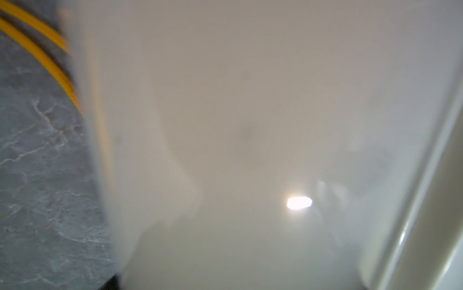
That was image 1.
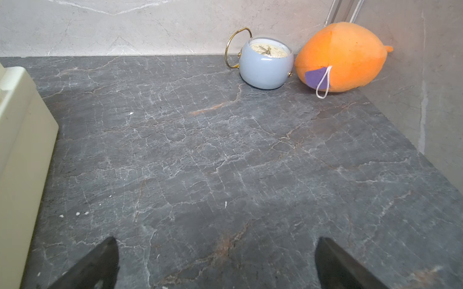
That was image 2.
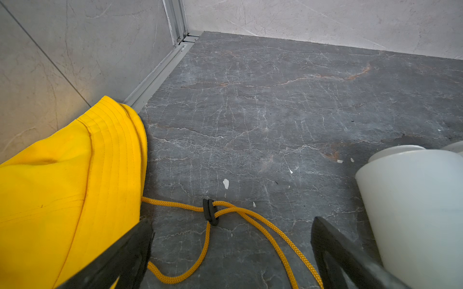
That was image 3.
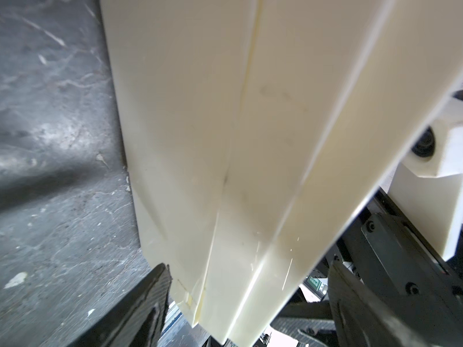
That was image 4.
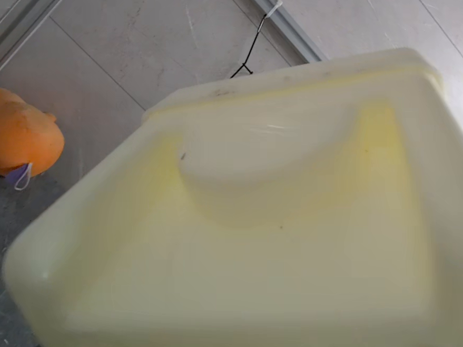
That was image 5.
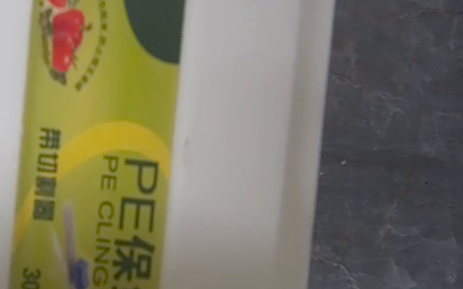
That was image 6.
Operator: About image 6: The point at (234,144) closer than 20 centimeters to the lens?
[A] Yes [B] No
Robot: A
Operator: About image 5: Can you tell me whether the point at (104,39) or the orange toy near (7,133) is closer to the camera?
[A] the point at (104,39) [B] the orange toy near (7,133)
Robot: B
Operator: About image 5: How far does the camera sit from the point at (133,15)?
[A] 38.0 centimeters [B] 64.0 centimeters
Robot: B
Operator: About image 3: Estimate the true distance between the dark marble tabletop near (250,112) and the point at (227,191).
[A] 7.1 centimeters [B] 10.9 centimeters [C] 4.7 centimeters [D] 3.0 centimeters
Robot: B
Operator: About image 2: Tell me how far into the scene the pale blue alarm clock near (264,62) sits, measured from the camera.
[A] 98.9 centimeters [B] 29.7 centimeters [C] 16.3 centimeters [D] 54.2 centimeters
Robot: B
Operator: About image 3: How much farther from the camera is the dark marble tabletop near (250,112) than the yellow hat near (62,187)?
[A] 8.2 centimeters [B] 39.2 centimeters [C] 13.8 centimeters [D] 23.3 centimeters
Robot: A
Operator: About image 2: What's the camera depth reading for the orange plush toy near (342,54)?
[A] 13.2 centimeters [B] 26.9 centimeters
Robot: B
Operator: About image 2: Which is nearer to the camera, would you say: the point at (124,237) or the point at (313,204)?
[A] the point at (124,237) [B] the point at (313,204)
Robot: A
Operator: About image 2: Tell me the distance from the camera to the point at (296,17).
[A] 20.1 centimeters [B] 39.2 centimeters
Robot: B
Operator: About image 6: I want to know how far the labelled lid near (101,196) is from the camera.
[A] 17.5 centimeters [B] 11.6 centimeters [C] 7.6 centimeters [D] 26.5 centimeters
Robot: C
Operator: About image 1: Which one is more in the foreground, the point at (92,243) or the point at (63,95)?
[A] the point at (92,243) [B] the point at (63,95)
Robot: B
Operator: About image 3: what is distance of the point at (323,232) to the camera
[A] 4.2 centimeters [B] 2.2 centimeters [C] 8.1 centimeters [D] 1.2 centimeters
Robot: C
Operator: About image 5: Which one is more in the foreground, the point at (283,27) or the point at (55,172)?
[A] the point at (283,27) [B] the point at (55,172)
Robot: A
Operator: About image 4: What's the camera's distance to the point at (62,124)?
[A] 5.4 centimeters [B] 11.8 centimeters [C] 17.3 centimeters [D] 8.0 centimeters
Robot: D
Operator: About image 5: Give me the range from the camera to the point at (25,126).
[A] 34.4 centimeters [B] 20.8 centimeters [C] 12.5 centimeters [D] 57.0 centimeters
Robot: D
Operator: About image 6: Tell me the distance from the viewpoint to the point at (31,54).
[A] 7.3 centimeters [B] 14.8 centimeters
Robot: A
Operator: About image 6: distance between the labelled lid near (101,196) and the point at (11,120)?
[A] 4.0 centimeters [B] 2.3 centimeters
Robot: B
